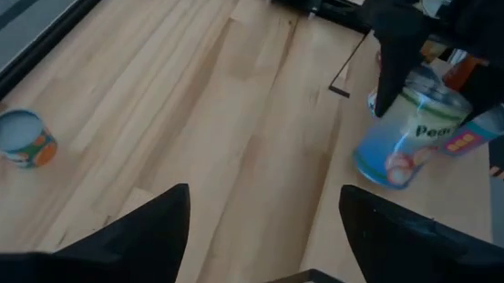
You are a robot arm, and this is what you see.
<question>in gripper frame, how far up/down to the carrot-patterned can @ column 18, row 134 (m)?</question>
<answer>It's 0.06 meters down in the gripper's frame.</answer>
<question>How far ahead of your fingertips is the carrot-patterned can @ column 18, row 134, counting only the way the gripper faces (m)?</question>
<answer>0.27 meters along the approach axis.</answer>
